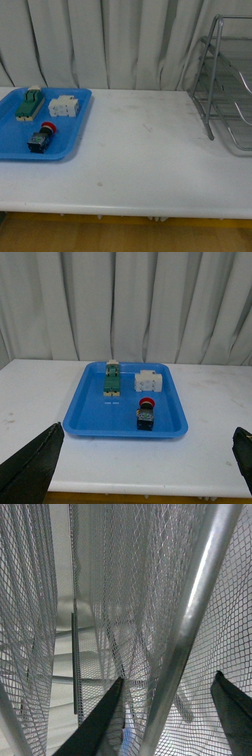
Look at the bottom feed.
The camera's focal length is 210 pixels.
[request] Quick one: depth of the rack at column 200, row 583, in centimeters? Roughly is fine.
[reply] About 7 centimeters.
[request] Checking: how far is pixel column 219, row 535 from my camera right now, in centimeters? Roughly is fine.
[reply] I'd estimate 6 centimeters.
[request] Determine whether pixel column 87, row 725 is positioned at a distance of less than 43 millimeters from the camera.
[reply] no
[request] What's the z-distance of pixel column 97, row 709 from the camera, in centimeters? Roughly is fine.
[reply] Close to 8 centimeters.
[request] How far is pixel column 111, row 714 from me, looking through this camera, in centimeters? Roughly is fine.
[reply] The camera is 7 centimeters from pixel column 111, row 714.
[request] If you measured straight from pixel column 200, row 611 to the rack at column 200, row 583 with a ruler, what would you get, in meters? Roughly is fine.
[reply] Close to 0.01 meters.
